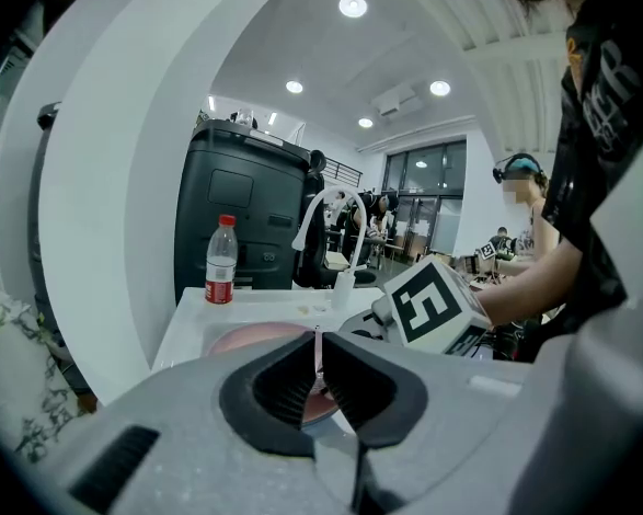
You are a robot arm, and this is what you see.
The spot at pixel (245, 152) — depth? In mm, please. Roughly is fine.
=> ~526 millimeters
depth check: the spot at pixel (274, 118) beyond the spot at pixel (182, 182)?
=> yes
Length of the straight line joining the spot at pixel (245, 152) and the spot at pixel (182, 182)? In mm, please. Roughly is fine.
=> ~261 millimeters
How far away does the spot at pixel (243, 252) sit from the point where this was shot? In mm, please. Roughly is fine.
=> ~625 millimeters
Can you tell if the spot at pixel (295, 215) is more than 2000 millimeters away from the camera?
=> no
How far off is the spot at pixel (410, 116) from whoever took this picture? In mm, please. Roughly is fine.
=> ~3768 millimeters
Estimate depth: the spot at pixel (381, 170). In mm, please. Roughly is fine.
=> ~5465 millimeters
